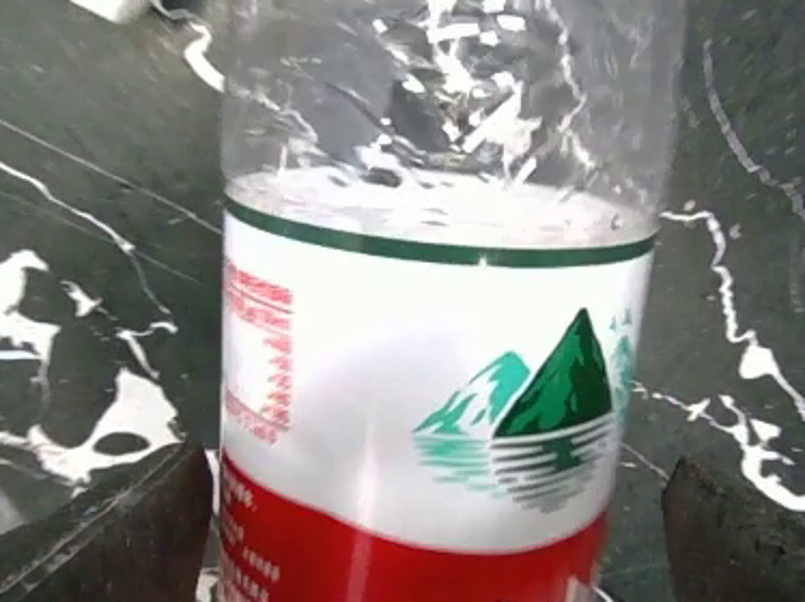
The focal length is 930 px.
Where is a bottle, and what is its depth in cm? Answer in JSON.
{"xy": [450, 106], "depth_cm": 11.3}
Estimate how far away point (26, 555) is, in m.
0.10
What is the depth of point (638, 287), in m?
0.13
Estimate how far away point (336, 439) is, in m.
0.12
